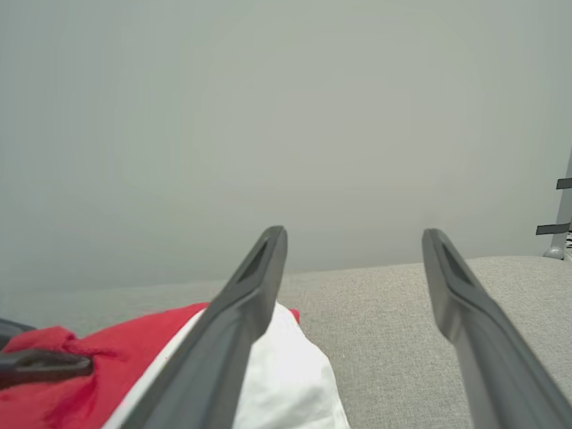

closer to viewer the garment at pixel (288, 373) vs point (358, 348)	the garment at pixel (288, 373)
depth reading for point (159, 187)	64.0 centimetres
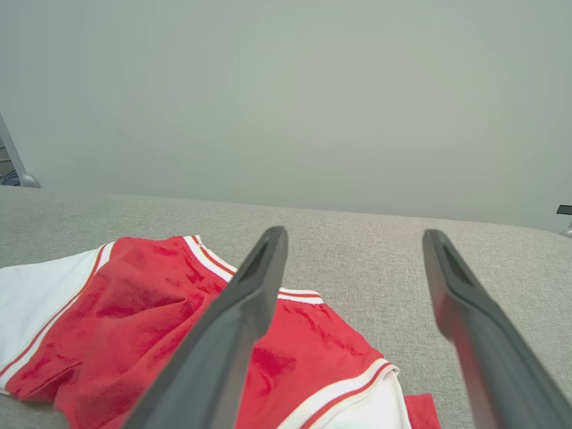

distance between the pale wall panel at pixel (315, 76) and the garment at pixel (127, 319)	47.1 centimetres
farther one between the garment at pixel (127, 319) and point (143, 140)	point (143, 140)
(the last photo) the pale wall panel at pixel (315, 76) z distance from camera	56.3 centimetres
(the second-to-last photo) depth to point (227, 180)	61.7 centimetres
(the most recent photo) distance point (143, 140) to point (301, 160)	31.8 centimetres
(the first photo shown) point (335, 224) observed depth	62.6 centimetres
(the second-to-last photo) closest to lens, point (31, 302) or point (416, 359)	point (416, 359)
